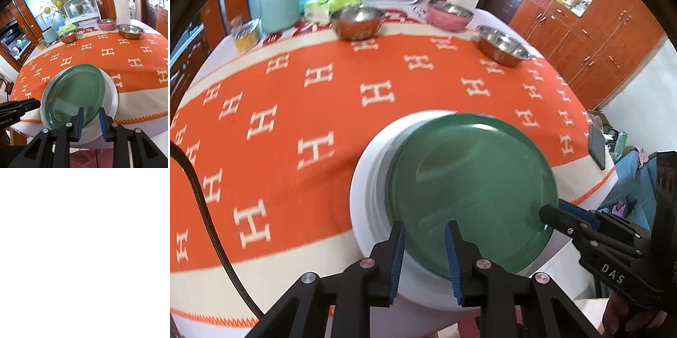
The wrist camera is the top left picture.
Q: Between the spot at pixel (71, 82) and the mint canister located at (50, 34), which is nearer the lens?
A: The spot at pixel (71, 82)
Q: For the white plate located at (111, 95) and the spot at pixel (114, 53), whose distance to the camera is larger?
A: The spot at pixel (114, 53)
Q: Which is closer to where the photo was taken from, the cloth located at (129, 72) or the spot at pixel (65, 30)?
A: The cloth located at (129, 72)
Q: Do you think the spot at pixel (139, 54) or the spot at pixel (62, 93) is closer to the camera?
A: The spot at pixel (62, 93)
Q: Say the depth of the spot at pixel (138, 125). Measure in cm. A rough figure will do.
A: Approx. 13 cm
